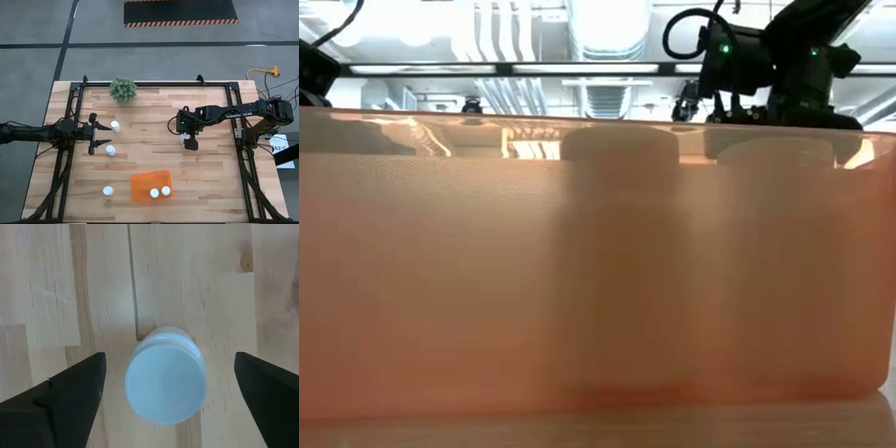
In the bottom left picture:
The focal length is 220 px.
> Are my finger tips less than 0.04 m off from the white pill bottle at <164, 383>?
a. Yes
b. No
a. Yes
